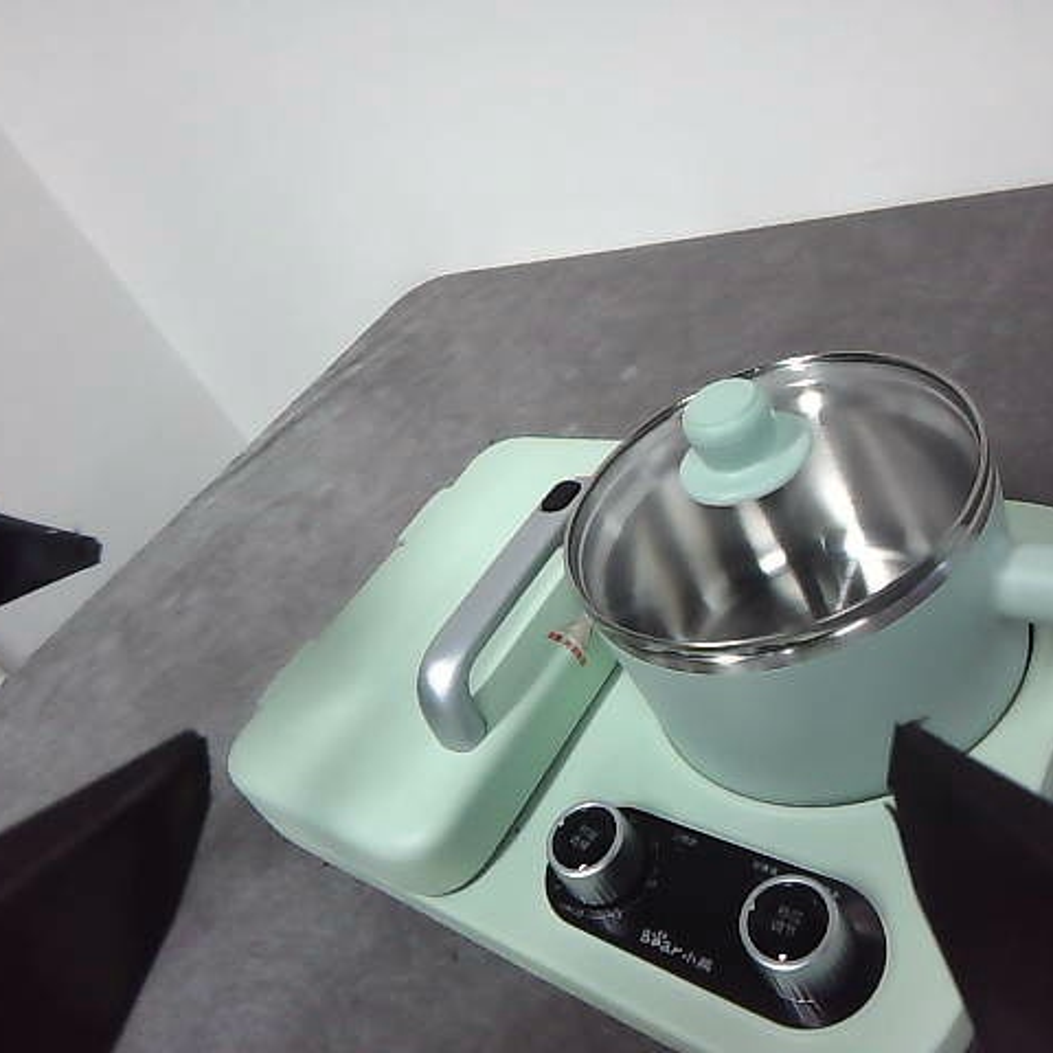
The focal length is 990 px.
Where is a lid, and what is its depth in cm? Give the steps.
Position in the image: (834, 470)
Endpoints: (583, 592), (981, 429)
Size in the image = √((981 - 583)² + (592 - 429)²) = 430 px
Real size ≈ 15.2 cm
Depth = focal length · real size / size in the image = 990 · 15.2 / 430 = 35.0 cm
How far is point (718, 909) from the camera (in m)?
0.348
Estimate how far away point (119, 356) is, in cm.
153.8
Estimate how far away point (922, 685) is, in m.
0.328
